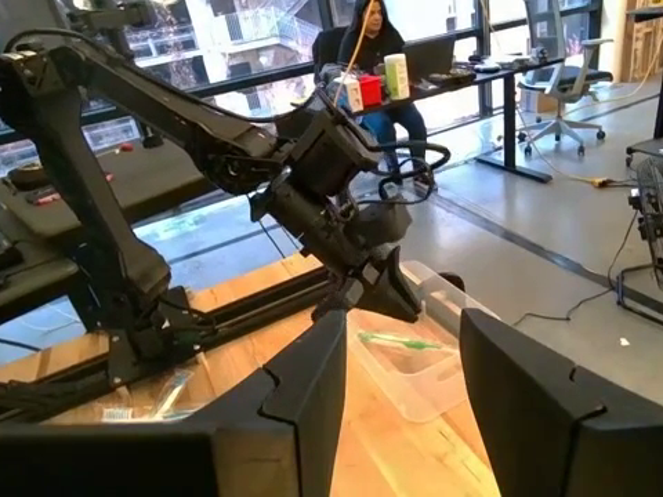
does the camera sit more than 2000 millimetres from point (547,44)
Yes.
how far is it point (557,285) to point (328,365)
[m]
About 2.203 metres.
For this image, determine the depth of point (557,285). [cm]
About 200.3 centimetres.
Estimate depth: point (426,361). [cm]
About 56.1 centimetres.
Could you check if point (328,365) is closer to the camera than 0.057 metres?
No.
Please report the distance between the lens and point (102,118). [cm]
About 312.9 centimetres.
